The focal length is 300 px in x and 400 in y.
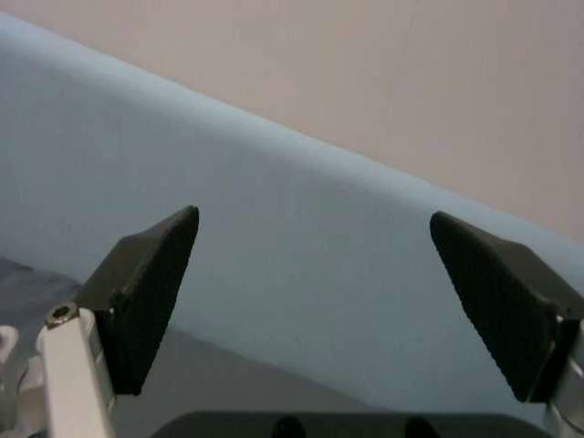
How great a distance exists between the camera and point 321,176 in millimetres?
550

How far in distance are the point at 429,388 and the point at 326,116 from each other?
1.607 ft

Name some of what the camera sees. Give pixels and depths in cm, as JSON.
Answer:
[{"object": "pale blue backrest", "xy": [310, 274], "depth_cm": 58.9}]

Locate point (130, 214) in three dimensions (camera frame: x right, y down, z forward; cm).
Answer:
(-32.2, -0.8, 59.9)

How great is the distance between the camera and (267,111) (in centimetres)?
65.5

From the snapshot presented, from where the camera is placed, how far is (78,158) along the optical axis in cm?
58.3

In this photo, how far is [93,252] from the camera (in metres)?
0.64

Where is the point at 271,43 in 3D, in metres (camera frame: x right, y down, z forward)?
(-0.037, -0.279, 0.620)

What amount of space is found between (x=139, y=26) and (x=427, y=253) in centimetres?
69.8

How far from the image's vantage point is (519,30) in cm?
57.3

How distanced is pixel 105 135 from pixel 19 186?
22.3 cm

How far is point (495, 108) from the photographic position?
614 mm

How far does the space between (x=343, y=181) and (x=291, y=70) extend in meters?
0.22

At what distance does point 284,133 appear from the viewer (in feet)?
1.85

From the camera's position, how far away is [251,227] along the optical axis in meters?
0.58
